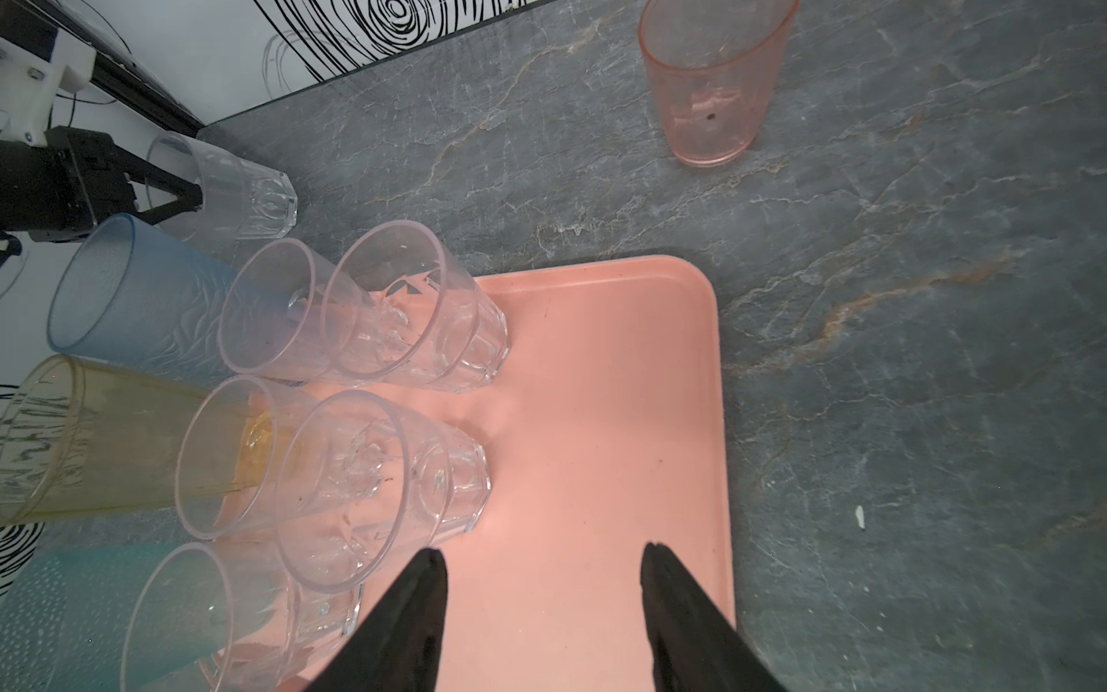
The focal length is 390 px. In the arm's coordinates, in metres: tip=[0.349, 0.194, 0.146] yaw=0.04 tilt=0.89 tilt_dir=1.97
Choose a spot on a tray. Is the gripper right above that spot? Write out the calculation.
Tray: pixel (597, 416)
Going straight down, the gripper lands at: (636, 523)
Gap right in the picture ~ -0.018 m
Gap up in the picture ~ 0.055 m
Picture right, in the arm's axes = (cos(yaw), sin(yaw)) = (cos(0.04), sin(0.04)) = (0.999, 0.040)
Picture up, in the arm's axes = (-sin(yaw), cos(yaw)) = (-0.040, 0.999)
Move = gap right * picture right + gap up * picture up = -0.018 * (0.999, 0.040) + 0.055 * (-0.040, 0.999) = (-0.020, 0.054) m
Target = tip + move = (0.349, 0.194) + (-0.020, 0.054) = (0.329, 0.248) m
Distance to move = sqrt((-0.020)**2 + 0.054**2) = 0.058 m
Lined up (within 0.02 m)? 0.058 >= 0.02, so no
